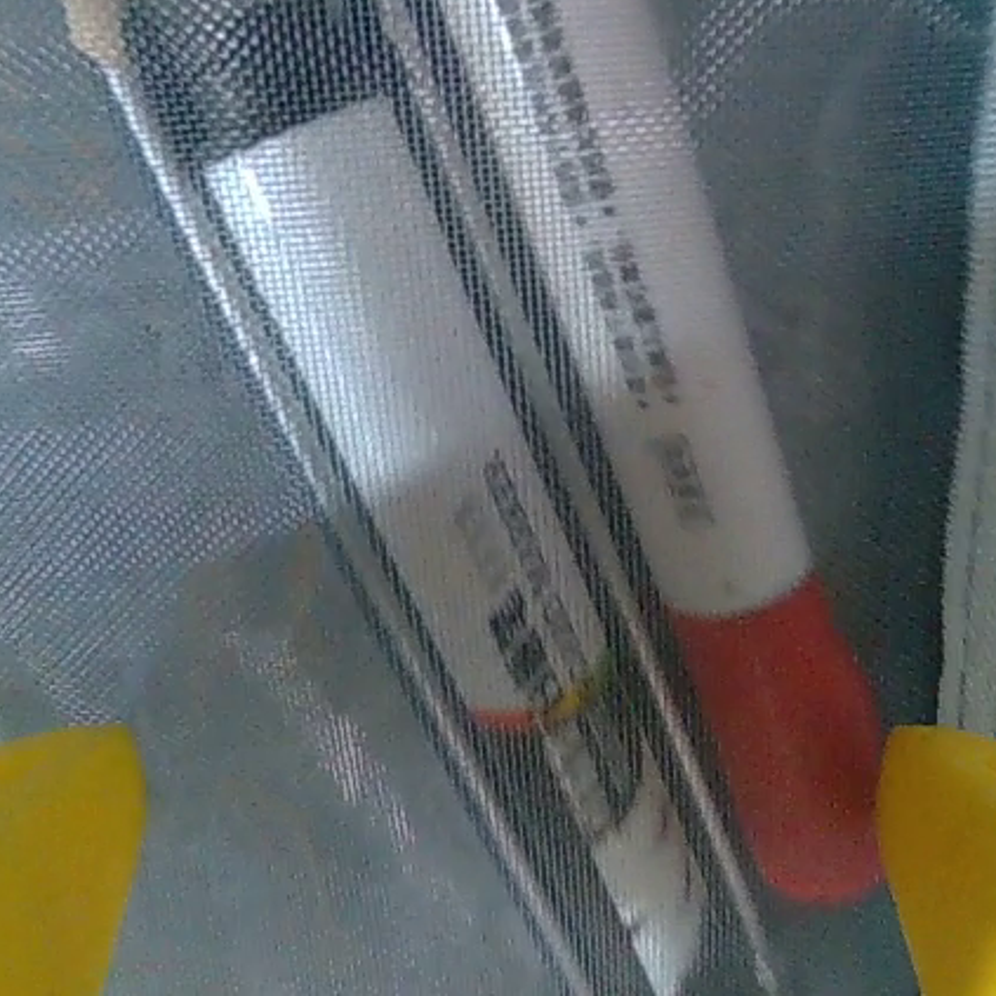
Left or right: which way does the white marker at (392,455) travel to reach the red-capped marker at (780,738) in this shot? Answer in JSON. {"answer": "right"}
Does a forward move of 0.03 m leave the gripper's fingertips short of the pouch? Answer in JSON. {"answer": false}
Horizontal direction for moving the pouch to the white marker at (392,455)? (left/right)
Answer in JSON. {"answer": "right"}
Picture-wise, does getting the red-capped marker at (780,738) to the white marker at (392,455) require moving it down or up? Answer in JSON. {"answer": "up"}
